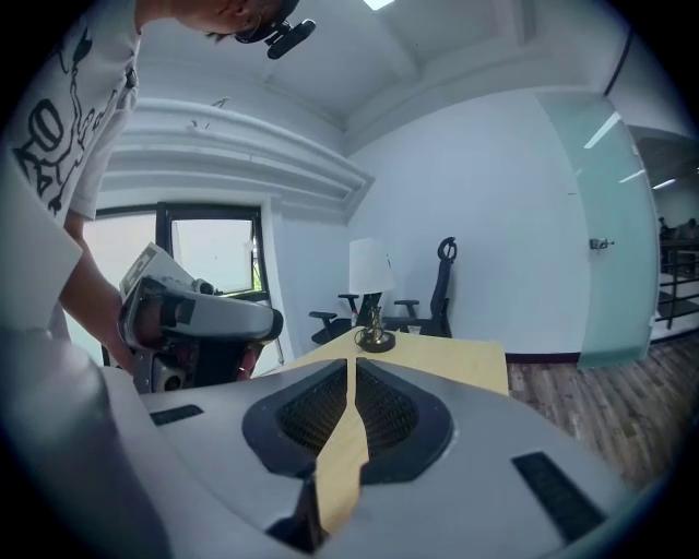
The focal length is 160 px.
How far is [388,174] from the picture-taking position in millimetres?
1606

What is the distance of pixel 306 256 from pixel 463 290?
5.030 ft

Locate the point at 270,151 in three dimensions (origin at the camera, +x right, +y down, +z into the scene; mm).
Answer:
(-636, -1011, 1041)

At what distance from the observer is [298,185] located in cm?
159.5

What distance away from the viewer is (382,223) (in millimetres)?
1739

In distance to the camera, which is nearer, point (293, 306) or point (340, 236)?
point (293, 306)

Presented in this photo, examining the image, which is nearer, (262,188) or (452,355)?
(452,355)

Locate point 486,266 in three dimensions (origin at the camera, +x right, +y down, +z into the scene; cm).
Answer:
(112.1, -9.6, 113.4)

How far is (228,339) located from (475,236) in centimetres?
160.2

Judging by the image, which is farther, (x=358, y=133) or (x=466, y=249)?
(x=358, y=133)

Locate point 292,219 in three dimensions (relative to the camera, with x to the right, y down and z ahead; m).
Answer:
(-0.586, -0.589, 1.554)

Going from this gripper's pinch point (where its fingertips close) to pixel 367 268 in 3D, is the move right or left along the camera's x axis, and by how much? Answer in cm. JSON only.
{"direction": "right", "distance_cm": 6.0}

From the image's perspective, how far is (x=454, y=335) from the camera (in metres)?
1.369

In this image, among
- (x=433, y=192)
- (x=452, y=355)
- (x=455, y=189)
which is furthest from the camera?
(x=433, y=192)

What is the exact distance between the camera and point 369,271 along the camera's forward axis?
51.0 cm

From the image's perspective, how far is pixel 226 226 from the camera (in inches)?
53.71

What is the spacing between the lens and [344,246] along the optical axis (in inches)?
80.49

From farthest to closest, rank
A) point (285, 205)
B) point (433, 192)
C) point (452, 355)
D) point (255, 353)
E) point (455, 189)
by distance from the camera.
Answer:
point (285, 205), point (433, 192), point (455, 189), point (452, 355), point (255, 353)

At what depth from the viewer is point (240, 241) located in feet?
4.977

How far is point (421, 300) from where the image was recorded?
5.129 ft

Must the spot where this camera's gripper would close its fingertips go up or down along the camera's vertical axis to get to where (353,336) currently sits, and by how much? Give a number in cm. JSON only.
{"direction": "down", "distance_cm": 20.1}

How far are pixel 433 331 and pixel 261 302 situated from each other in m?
1.541

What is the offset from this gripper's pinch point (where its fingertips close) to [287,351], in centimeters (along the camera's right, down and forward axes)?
(-61.0, 66.1, 138.4)

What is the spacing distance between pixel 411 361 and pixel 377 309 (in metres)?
0.209

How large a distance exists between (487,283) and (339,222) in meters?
1.719

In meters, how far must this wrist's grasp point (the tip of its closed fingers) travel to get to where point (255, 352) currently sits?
0.087

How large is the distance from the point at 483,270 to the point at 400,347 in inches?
45.64
